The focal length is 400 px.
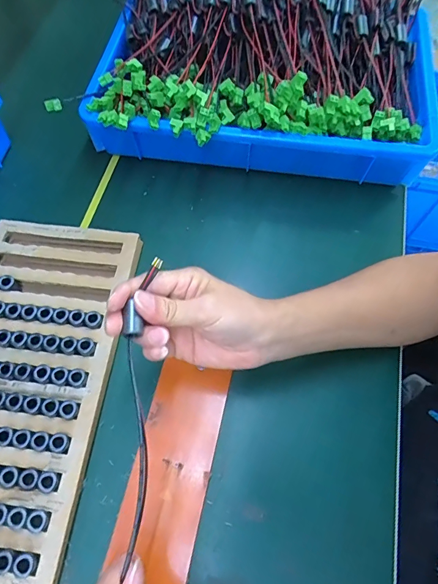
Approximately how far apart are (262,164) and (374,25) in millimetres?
210

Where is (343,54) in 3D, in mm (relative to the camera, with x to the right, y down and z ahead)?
(140, -268, 460)

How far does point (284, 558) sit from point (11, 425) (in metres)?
0.278

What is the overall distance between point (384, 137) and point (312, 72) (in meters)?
0.120

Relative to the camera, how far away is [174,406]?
39.8 centimetres

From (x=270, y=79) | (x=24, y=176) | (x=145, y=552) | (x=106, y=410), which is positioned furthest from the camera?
(x=24, y=176)

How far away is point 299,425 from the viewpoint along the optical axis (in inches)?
15.59

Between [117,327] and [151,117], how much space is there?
0.281 meters

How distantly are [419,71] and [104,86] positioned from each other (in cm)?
40.5

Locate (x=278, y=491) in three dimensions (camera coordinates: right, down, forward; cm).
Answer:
(5.5, 18.8, 37.6)

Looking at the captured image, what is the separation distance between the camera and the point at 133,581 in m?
0.255

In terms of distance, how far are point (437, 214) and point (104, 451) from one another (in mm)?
908

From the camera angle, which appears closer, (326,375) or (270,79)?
(326,375)

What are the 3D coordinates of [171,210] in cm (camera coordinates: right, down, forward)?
(-6.3, -10.7, 52.0)

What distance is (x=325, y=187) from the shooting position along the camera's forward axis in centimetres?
52.9

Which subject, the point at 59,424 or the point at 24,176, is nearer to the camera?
the point at 59,424

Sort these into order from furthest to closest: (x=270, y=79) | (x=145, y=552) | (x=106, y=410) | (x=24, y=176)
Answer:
(x=24, y=176) → (x=270, y=79) → (x=106, y=410) → (x=145, y=552)

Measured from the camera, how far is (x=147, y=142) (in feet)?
1.663

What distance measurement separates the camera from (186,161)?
21.00 inches

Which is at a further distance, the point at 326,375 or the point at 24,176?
the point at 24,176

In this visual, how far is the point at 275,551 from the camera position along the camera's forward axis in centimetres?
35.6

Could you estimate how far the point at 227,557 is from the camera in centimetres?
35.2

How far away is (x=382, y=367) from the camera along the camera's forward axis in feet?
1.331
